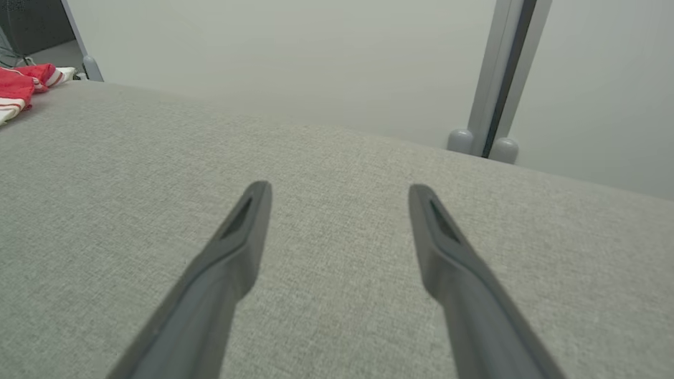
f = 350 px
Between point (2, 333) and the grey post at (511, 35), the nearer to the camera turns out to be point (2, 333).
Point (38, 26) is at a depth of 62.1 inches.
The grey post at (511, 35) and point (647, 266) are 15.4 inches apart.
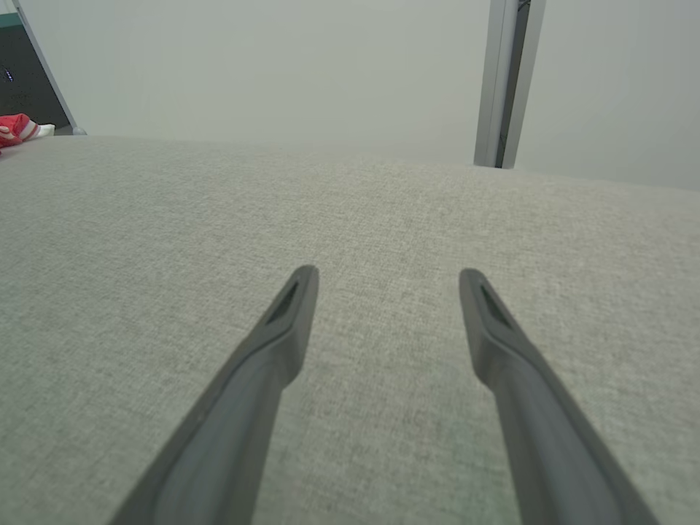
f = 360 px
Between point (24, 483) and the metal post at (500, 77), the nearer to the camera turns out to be point (24, 483).
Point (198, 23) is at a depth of 25.0 inches.
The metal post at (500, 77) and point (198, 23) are 20.7 inches apart.
